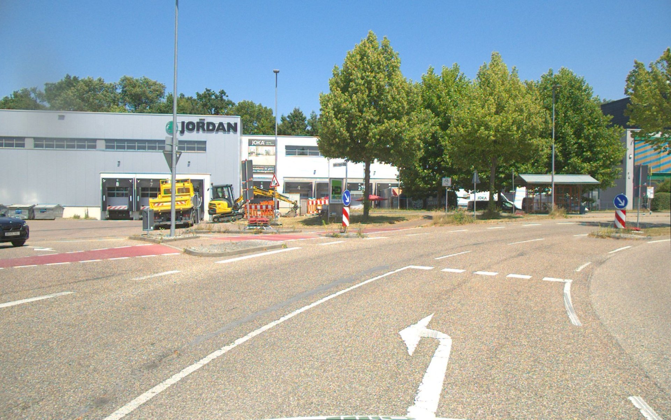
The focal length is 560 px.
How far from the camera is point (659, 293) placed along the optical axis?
34.1ft

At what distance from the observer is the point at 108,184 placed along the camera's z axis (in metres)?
62.0

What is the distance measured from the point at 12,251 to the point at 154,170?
150 ft

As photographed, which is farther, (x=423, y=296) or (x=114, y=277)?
(x=114, y=277)

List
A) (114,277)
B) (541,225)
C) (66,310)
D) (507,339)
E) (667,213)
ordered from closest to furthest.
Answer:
(507,339), (66,310), (114,277), (541,225), (667,213)

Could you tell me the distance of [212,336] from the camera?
21.0ft

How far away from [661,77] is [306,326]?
29.1 m

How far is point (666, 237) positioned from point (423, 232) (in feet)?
34.0

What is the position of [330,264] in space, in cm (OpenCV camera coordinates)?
(-24, 131, 1336)

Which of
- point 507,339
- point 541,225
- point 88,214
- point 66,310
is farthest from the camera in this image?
point 88,214

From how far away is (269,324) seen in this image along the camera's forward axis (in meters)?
7.00

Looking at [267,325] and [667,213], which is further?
[667,213]

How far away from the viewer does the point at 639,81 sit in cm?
2808

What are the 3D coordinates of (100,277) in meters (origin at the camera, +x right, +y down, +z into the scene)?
(-4.67, 1.31, 10.96)

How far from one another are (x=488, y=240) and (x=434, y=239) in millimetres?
2033

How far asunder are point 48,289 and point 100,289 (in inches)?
32.4

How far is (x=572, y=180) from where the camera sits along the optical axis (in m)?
40.4

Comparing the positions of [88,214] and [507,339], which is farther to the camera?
[88,214]

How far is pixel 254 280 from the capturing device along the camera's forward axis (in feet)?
34.8

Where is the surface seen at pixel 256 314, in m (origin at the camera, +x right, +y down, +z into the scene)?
(-1.14, 1.39, 7.62)

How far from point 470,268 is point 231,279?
5800 millimetres

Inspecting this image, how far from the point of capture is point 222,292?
365 inches

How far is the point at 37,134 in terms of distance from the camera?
61621mm
